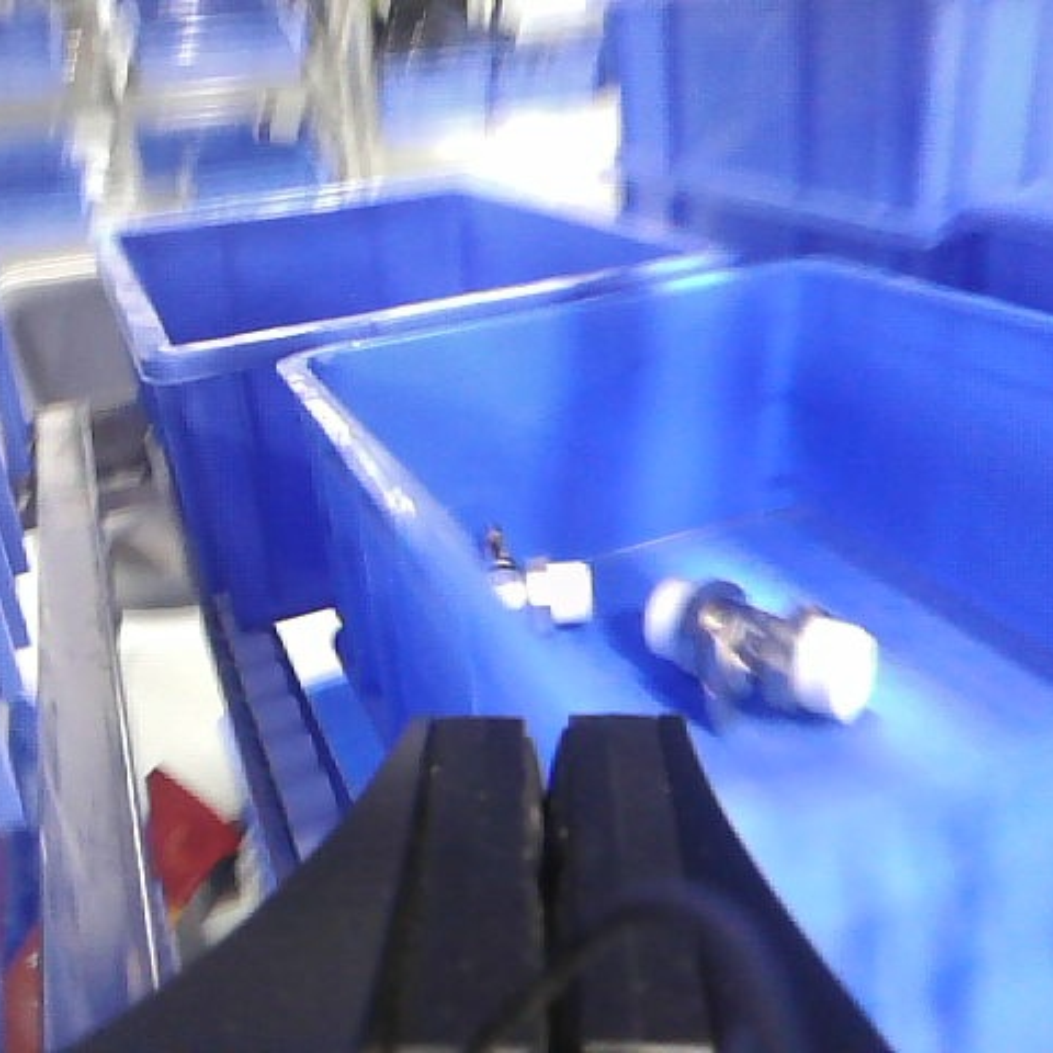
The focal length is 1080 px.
Point to the smaller white-capped fitting.
column 545, row 589
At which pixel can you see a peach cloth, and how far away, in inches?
no peach cloth visible
